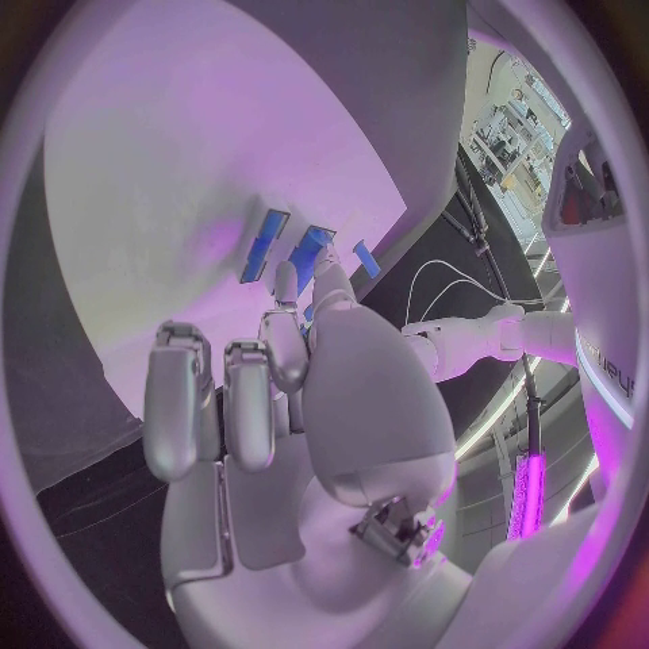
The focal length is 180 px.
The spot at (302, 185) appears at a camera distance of 11.2 centimetres.
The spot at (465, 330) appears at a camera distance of 33.2 centimetres.
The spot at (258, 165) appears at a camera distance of 8.2 centimetres.
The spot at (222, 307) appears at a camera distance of 15.4 centimetres.
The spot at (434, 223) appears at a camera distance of 57.6 centimetres.
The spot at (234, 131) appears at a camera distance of 6.0 centimetres.
